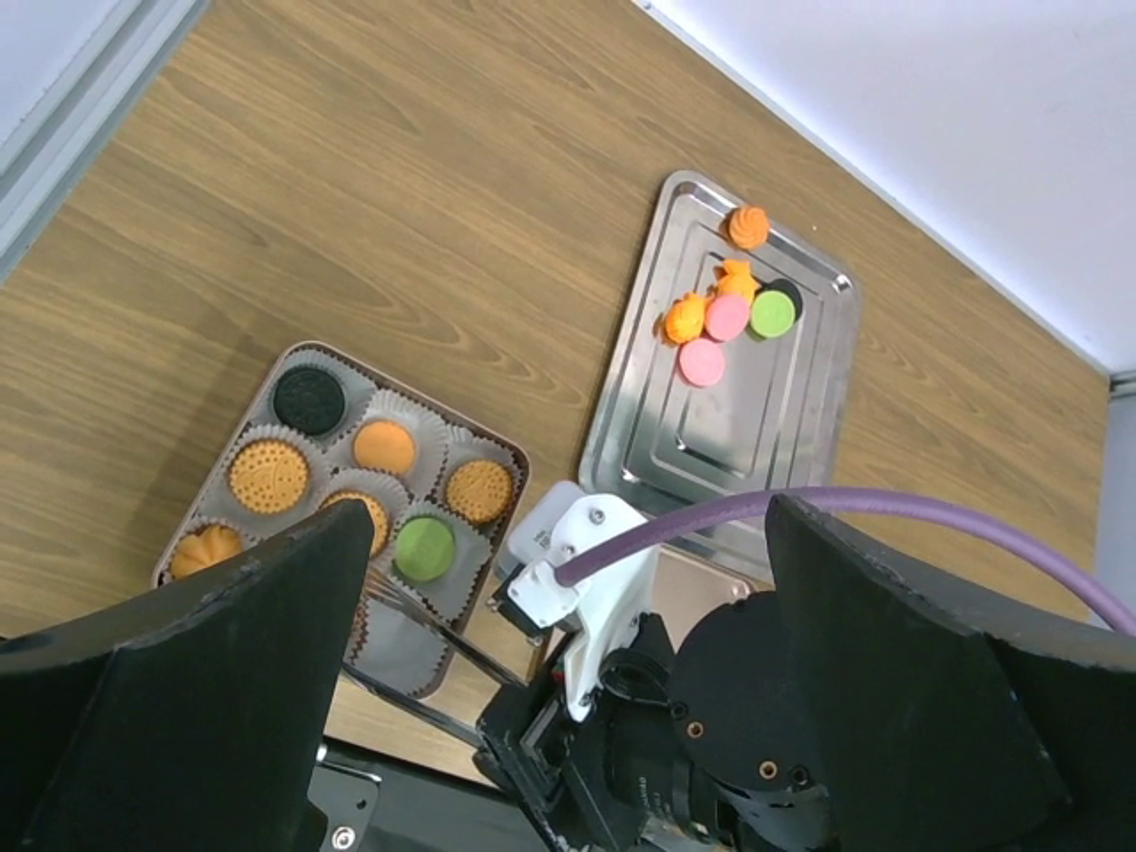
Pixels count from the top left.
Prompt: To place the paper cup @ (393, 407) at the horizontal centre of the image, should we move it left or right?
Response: right

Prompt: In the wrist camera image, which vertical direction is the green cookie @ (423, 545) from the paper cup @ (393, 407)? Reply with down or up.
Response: down

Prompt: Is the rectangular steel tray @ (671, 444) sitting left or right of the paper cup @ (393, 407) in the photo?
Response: right

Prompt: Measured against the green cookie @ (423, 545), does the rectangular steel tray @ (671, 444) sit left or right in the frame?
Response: right

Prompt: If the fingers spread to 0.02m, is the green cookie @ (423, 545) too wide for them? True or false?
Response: true

